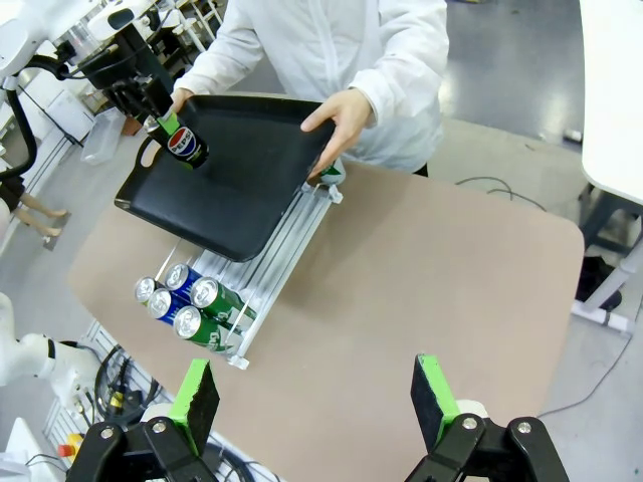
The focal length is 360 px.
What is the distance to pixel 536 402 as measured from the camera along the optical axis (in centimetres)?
44.3

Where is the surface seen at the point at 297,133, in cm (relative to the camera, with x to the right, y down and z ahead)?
(-3.9, -18.9, 57.1)

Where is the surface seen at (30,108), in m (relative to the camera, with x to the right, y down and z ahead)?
(-3.210, -1.555, 2.891)

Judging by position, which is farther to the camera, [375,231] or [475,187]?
[475,187]

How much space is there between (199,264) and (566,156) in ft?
5.91

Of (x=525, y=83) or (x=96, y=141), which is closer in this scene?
(x=525, y=83)

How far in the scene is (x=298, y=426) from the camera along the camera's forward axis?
1.769 feet

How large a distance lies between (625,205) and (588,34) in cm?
62.9

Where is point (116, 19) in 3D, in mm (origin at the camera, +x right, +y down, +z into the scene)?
(-235, -262, 310)

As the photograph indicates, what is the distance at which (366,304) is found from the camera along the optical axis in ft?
1.97

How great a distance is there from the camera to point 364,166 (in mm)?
733

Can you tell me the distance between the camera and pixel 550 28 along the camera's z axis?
201.6 cm

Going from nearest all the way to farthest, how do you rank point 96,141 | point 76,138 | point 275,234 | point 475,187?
point 275,234
point 475,187
point 96,141
point 76,138

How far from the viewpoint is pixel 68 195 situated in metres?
2.94

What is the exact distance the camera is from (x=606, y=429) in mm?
1008

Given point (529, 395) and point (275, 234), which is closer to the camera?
point (529, 395)

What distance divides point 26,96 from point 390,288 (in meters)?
4.33

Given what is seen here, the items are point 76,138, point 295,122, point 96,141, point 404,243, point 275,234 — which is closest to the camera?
point 295,122

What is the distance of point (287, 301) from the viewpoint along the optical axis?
0.65 metres

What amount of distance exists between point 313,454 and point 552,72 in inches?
96.75

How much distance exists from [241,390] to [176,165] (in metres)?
0.44

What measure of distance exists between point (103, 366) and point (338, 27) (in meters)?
1.01

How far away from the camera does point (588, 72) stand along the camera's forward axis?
687 mm
